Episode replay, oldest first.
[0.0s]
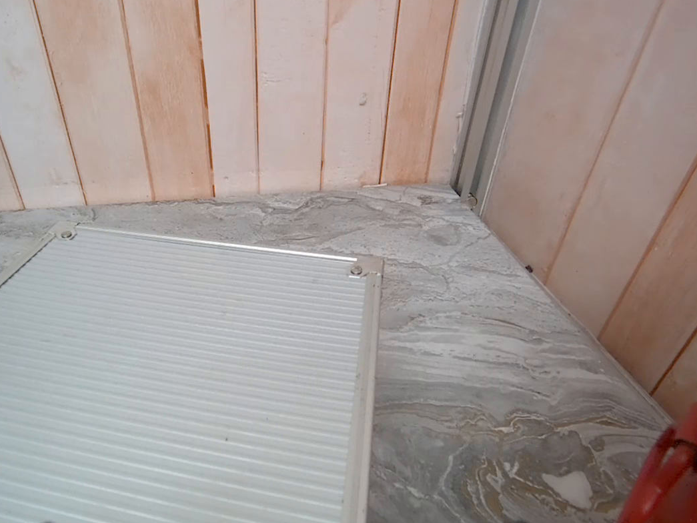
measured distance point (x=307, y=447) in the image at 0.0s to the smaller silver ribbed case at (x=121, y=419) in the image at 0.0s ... 8.2cm
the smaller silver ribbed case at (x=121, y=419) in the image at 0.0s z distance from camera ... 16.3cm
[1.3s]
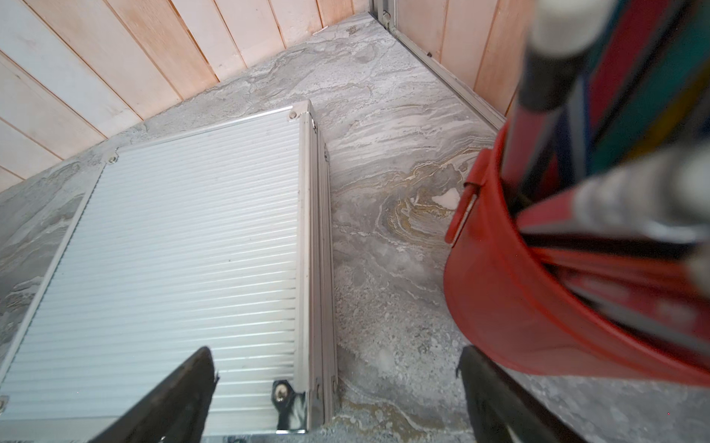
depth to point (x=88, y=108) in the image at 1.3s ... 34.9cm
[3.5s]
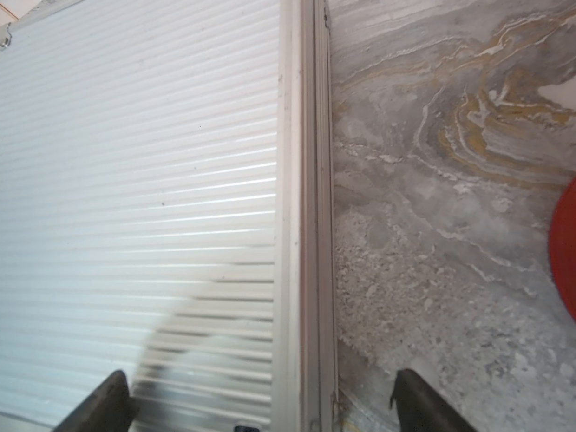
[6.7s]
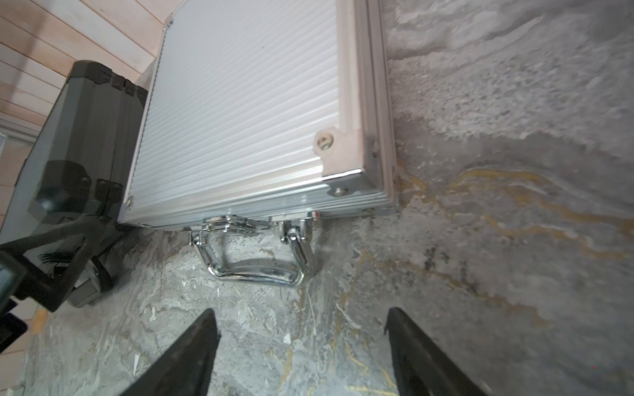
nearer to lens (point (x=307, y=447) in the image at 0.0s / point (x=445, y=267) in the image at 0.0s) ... point (x=307, y=447) in the image at 0.0s
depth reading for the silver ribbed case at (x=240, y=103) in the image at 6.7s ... 13.1cm
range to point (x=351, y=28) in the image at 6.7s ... 9.6cm
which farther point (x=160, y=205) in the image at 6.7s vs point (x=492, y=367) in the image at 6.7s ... point (x=160, y=205) in the image at 6.7s
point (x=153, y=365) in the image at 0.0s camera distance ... 18.9cm
